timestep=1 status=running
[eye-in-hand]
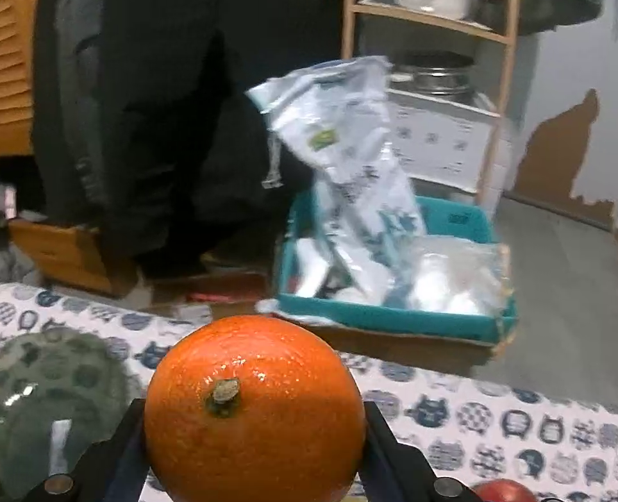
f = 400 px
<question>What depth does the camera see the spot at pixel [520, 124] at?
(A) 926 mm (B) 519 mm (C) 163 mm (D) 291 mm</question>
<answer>A</answer>
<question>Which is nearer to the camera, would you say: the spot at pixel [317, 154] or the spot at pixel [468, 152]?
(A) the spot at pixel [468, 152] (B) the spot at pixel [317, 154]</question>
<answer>B</answer>
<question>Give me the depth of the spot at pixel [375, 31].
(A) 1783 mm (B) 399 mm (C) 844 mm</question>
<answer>C</answer>
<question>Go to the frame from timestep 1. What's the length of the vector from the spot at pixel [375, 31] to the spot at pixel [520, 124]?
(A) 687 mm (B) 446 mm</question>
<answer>B</answer>
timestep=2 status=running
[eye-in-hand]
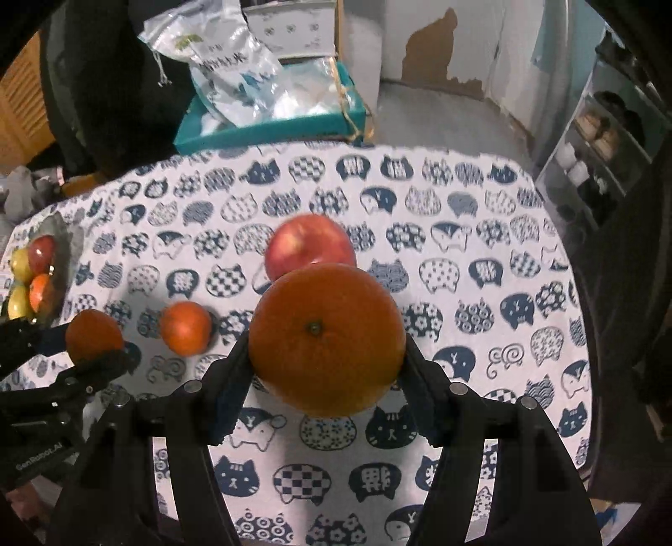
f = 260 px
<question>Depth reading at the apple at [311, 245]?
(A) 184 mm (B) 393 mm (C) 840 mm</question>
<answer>A</answer>
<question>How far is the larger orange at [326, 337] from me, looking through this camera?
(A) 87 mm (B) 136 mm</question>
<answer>A</answer>
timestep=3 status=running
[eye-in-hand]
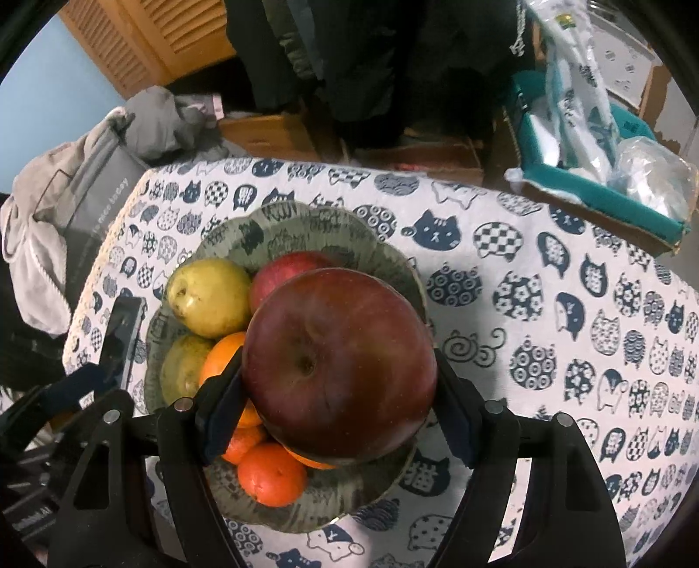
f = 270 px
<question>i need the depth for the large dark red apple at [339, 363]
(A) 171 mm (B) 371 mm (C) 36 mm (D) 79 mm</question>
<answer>D</answer>
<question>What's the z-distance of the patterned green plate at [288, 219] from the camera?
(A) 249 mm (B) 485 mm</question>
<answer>A</answer>
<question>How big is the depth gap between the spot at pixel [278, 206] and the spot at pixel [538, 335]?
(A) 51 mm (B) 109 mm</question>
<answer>B</answer>
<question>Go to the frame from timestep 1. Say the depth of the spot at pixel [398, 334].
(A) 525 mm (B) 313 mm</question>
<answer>A</answer>
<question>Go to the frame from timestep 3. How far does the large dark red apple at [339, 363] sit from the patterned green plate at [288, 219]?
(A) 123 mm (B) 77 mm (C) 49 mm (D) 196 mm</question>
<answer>D</answer>
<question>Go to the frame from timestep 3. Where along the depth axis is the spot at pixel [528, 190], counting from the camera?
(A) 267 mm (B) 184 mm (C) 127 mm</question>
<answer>A</answer>
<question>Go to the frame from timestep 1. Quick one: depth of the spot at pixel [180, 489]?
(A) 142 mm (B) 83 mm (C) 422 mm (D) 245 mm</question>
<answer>B</answer>
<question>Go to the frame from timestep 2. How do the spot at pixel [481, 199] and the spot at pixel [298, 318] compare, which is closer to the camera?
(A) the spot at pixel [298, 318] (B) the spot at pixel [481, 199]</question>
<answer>A</answer>
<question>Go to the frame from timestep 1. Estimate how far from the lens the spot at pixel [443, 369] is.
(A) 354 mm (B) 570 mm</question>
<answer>B</answer>
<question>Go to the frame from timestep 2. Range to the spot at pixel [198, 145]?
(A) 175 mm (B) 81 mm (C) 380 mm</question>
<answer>C</answer>
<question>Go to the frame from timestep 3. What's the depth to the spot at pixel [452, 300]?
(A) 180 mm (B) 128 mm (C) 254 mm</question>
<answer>A</answer>
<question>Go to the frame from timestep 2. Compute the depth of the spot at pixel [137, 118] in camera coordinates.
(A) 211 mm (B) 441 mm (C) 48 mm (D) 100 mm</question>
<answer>B</answer>
